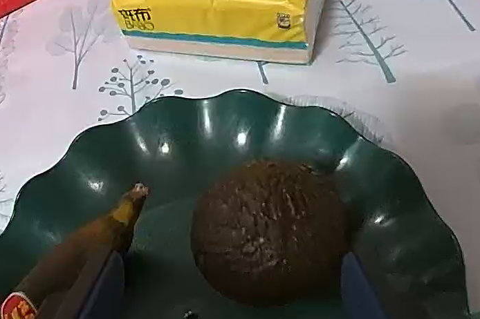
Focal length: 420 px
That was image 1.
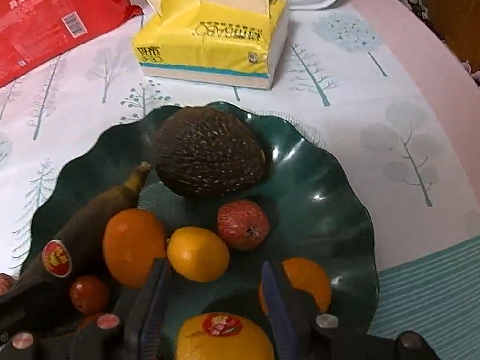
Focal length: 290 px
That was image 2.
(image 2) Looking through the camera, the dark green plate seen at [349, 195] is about 170mm away.
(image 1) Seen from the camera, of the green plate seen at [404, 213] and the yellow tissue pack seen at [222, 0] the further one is the yellow tissue pack.
